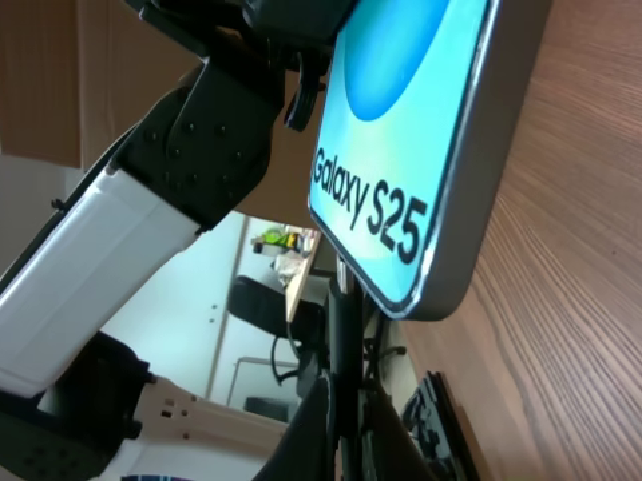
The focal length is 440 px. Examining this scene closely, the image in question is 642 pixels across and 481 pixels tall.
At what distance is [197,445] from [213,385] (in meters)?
3.14

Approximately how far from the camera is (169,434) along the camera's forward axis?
340 millimetres

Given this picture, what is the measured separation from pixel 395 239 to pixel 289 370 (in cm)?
305.9

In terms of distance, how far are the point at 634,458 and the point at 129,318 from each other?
123.05 inches

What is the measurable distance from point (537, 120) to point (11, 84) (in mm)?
856

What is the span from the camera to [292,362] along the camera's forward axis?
9.833 ft

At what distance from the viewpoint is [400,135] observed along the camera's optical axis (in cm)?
6.6

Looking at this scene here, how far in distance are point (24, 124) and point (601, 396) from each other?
97.9 cm

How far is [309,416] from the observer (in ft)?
0.24

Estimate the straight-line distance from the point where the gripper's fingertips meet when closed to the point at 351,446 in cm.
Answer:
1.0

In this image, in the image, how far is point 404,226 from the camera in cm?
6.2

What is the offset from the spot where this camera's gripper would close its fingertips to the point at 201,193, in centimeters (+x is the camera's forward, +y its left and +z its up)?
(12.5, 6.5, 5.8)

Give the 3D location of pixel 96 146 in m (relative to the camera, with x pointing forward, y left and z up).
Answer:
(0.859, 0.429, 0.182)

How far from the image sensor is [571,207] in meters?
0.39

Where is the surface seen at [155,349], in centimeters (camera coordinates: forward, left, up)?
(312.7, 115.5, -76.8)

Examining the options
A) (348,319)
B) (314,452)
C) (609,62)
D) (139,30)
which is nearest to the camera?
(314,452)

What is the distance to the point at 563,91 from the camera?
43.3cm

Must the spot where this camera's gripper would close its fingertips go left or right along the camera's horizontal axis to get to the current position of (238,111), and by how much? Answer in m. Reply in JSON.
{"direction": "left", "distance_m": 0.043}

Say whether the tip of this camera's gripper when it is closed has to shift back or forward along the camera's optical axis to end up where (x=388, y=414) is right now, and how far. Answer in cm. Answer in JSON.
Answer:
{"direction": "back", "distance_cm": 2.1}

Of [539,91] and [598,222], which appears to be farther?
[539,91]

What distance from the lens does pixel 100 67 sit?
2.544 ft

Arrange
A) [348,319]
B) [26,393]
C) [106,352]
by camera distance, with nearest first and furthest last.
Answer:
[348,319]
[26,393]
[106,352]

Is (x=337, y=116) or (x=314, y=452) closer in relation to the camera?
(x=314, y=452)

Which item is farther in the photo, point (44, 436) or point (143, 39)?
point (143, 39)

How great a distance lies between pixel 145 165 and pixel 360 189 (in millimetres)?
161

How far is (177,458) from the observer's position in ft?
1.12

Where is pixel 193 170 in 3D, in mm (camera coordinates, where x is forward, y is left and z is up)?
(213, 61, 34)
